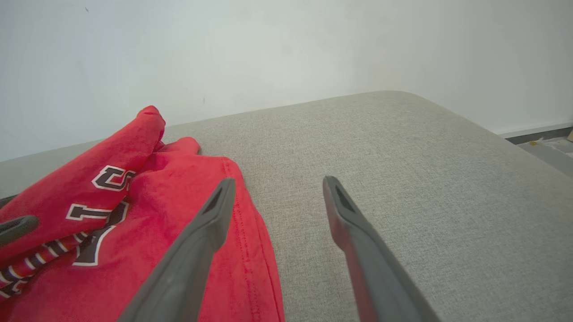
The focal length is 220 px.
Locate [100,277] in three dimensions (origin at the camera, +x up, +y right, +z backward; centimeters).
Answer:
(-8.0, -15.2, -16.9)

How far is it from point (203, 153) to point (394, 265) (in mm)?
289

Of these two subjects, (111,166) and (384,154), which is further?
(384,154)

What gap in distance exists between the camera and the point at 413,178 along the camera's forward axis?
22.3 centimetres

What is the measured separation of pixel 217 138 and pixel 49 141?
0.632m

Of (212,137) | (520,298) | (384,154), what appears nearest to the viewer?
(520,298)

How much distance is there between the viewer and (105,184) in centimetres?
19.7

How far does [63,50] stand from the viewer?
48.0cm

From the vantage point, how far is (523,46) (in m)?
0.561

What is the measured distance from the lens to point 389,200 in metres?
0.204

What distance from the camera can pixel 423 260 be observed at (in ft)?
0.521

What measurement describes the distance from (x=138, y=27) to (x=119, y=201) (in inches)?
19.02

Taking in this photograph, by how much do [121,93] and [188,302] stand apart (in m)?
0.680

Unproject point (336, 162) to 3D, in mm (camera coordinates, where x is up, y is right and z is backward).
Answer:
(19, 57, -254)

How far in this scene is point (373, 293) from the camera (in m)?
0.061

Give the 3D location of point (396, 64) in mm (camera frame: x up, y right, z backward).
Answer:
(304, 288, -571)

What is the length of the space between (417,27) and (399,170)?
1.680ft

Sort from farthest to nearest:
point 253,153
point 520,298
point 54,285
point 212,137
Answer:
1. point 212,137
2. point 253,153
3. point 54,285
4. point 520,298

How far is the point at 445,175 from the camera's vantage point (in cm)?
22.1

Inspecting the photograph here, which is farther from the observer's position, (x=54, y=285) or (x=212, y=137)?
(x=212, y=137)

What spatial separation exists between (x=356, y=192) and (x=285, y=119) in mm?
210

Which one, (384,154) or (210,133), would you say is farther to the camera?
(210,133)

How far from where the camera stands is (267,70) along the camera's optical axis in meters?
0.556
